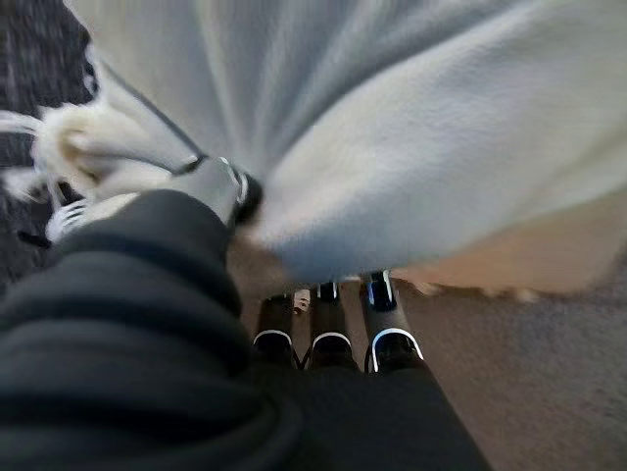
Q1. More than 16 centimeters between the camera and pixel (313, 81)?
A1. No

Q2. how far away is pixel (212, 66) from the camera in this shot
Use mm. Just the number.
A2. 93

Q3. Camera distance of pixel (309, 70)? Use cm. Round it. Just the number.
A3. 9

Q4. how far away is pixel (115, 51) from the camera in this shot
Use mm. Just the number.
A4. 99

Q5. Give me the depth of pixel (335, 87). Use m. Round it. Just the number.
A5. 0.09

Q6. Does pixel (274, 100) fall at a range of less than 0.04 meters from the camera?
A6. No

